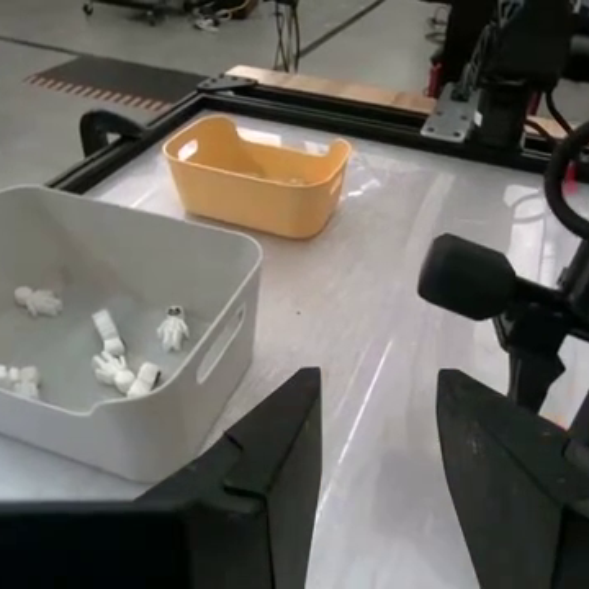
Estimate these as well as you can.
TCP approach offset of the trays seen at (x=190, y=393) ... 135 mm
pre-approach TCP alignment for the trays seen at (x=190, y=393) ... 82 mm left / 79 mm down
